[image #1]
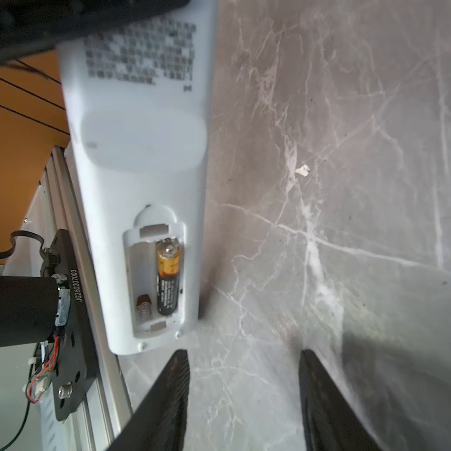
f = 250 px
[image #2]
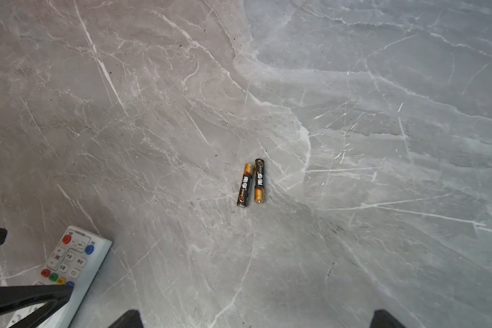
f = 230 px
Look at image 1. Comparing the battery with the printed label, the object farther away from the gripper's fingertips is the printed label.
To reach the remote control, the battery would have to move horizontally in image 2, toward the left.
